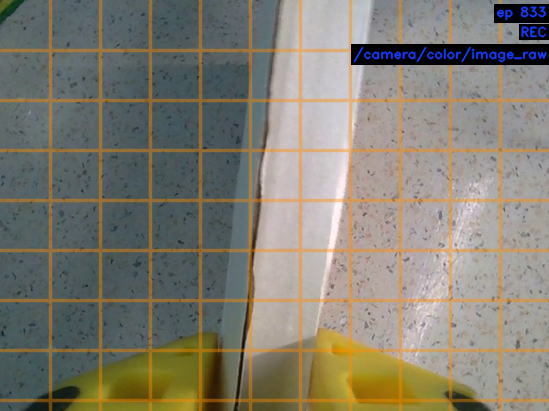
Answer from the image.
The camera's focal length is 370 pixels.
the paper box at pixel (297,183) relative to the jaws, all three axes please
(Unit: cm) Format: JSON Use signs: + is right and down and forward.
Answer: {"right_cm": 0.7, "down_cm": -4.6, "forward_cm": 0.0}
